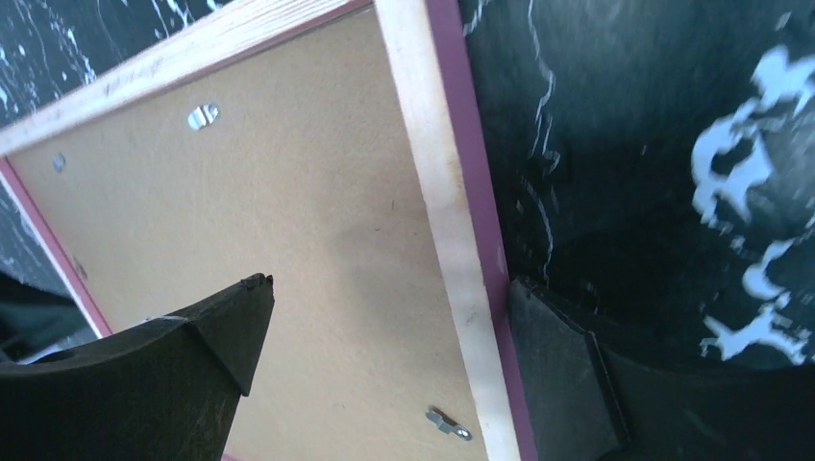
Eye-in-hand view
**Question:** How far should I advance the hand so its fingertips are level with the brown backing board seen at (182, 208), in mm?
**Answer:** 89 millimeters

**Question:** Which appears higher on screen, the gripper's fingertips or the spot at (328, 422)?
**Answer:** the gripper's fingertips

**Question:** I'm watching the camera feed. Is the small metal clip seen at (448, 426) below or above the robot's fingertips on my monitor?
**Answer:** below

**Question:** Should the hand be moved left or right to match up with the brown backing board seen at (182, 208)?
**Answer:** left

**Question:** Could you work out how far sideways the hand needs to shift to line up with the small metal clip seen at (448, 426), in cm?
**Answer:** right by 2.7 centimeters

